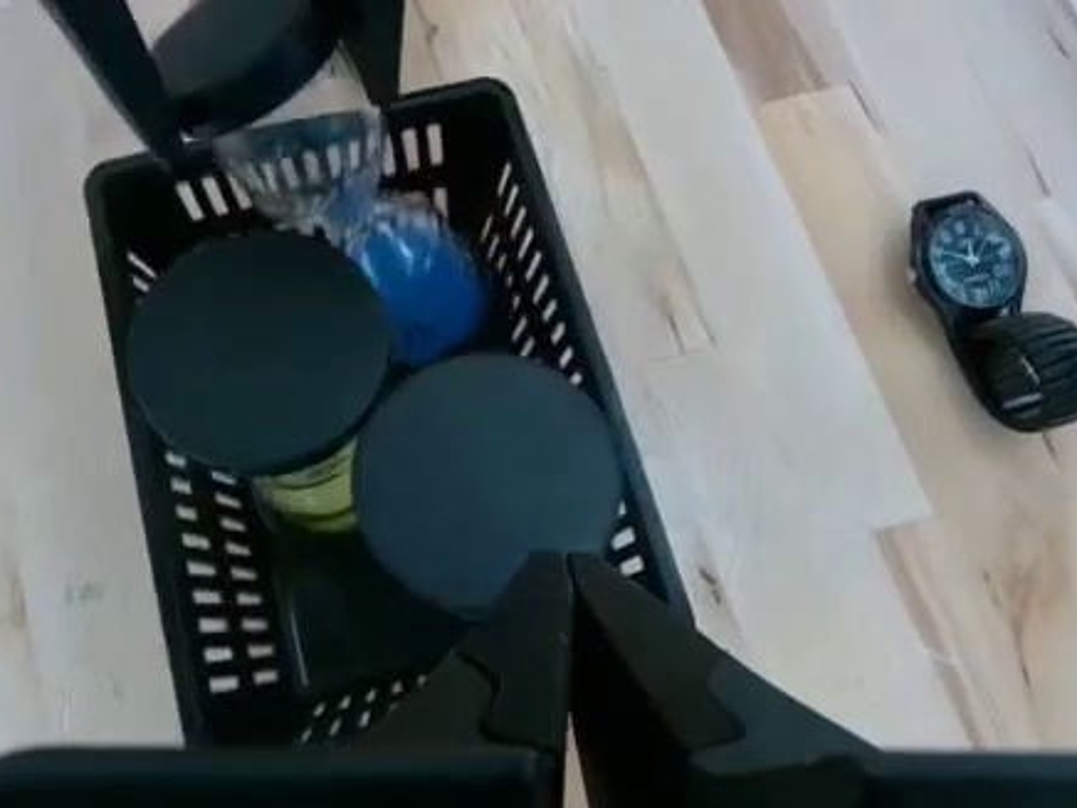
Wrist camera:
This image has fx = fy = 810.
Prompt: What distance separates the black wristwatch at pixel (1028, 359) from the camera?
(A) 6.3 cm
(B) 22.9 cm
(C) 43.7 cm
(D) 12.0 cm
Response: B

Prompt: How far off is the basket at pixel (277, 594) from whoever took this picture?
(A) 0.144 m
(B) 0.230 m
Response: B

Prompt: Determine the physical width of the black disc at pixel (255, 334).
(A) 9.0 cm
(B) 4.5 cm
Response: B

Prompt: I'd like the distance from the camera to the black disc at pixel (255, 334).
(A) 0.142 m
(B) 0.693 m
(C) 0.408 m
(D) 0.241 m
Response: A

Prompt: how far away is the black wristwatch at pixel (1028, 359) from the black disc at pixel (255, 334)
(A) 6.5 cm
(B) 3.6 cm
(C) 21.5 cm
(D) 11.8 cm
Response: C

